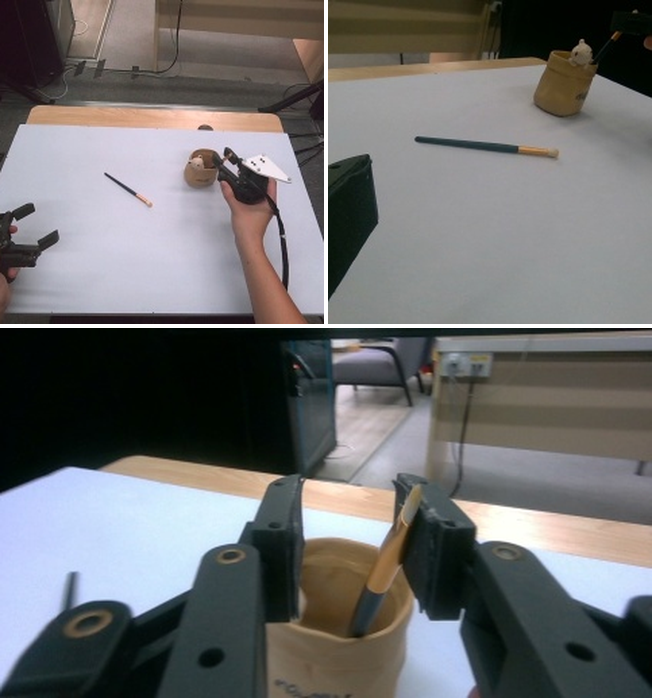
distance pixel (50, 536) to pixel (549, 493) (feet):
6.5
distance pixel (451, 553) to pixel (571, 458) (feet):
8.1
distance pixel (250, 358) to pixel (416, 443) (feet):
4.7
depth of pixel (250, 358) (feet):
4.1
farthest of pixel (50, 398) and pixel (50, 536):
pixel (50, 398)
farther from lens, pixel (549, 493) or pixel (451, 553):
pixel (549, 493)
